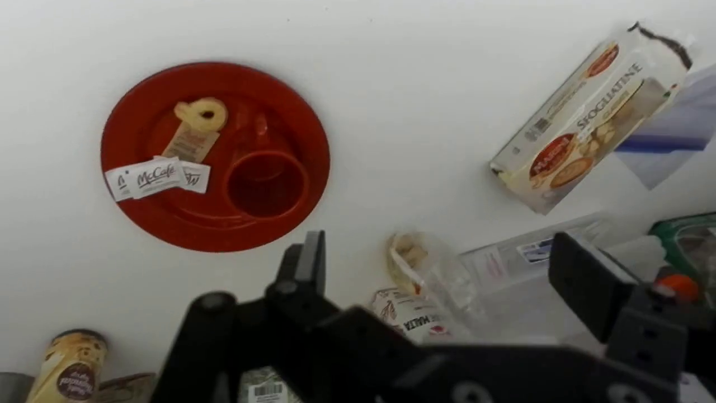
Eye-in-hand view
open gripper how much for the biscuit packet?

Approximately 11.6 cm

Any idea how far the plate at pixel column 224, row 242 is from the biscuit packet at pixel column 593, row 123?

Approximately 50.8 cm

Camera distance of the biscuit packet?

Approximately 53.1 cm

